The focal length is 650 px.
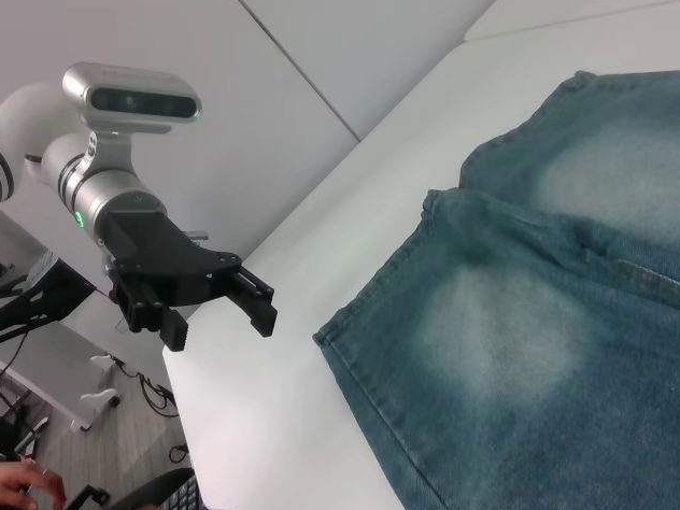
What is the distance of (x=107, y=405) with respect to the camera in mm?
3834

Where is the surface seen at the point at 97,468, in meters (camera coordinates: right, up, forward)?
(-1.129, -0.996, 3.080)

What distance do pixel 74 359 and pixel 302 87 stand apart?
3662mm

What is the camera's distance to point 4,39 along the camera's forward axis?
728 millimetres

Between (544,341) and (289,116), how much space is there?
58.1 cm

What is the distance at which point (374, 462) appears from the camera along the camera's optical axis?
0.416 meters

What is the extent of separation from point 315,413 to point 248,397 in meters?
0.118

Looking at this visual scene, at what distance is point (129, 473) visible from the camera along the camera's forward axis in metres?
2.786

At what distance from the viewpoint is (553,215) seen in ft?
1.390

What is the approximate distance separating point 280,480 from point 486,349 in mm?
180

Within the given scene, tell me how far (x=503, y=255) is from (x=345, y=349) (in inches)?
6.04

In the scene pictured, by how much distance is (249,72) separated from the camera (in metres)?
0.845

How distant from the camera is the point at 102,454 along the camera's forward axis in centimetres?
316.1

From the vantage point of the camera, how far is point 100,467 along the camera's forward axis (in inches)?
120.82

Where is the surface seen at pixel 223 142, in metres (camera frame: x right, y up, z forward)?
(-0.153, 0.147, 0.856)

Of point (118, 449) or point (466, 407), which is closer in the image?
point (466, 407)

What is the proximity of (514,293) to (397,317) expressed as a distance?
112mm

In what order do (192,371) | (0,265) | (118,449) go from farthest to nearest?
(118,449)
(0,265)
(192,371)

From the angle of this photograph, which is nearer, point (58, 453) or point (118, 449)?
point (118, 449)

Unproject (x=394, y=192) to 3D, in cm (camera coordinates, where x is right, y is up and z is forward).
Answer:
(5.9, 6.8, 70.5)

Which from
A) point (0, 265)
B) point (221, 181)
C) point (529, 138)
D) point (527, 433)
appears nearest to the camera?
point (527, 433)

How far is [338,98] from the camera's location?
35.47 inches

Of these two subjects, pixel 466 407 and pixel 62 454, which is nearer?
pixel 466 407
